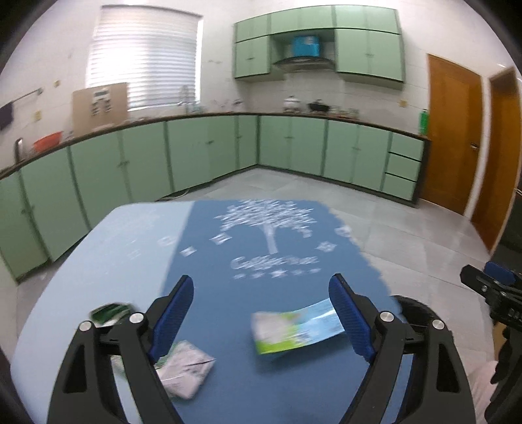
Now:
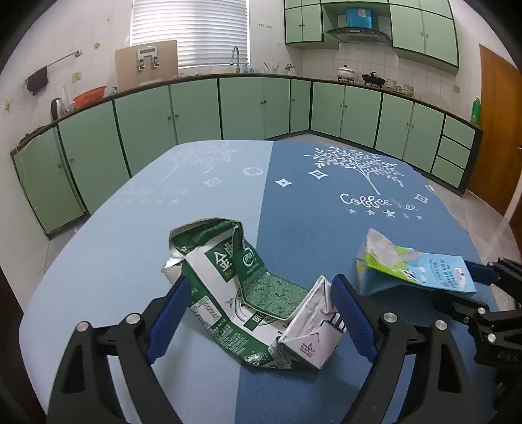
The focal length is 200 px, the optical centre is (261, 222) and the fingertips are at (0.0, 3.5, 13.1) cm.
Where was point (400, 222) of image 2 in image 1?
[288, 282]
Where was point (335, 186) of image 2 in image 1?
[233, 250]
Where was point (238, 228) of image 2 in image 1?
[129, 310]
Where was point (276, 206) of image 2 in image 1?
[174, 278]
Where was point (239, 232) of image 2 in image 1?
[128, 314]
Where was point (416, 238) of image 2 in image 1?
[302, 295]
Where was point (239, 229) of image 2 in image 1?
[129, 311]
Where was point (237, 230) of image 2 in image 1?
[128, 311]
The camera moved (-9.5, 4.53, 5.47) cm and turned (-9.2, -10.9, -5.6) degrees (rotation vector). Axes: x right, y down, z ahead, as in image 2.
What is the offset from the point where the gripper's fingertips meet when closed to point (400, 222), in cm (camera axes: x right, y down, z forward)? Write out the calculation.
Match in image 1: (288, 282)
Lens distortion: too large to triangulate
Depth ≈ 21.0 cm
Right of the camera ≈ 17.8 cm
Down from the camera ≈ 0.1 cm
From the fingertips = (right, down, depth) - fingertips = (17.8, 0.1, 21.0) - (0.0, 3.5, 13.1) = (17.8, -3.4, 7.9) cm
Between the fingers? no
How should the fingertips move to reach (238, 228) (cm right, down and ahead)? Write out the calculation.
Match in image 1: (129, 310)
Lens distortion: too large to triangulate
Depth ≈ 13.6 cm
Right of the camera = (x - centre x) · depth / focal length = (238 - 261) · 13.6 / 200 = -1.6 cm
Down from the camera = (y - centre y) · depth / focal length = (228 - 222) · 13.6 / 200 = 0.4 cm
From the fingertips = (right, down, depth) - fingertips = (-1.6, 0.4, 13.6) - (0.0, 3.5, 13.1) = (-1.6, -3.1, 0.5) cm
Between the fingers? no
